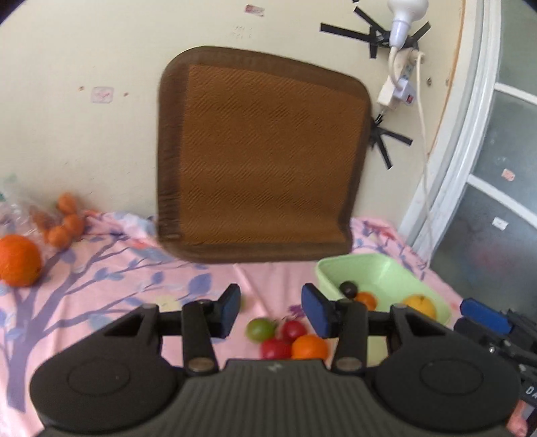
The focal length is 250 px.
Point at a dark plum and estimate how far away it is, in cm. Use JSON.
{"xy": [348, 288], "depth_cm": 33.5}
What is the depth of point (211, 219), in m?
0.416
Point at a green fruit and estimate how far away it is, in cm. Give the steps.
Location: (259, 329)
Endpoints: (245, 330), (275, 330)
Apparent size = 275 - 245 = 30 px
Actual size ~ 3.0 cm
Distance = focal length * actual size / apparent size = 250 * 3.0 / 30 = 25.0 cm
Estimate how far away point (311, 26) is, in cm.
31.4
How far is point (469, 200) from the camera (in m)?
0.492
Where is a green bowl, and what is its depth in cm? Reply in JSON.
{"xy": [386, 269], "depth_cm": 38.6}
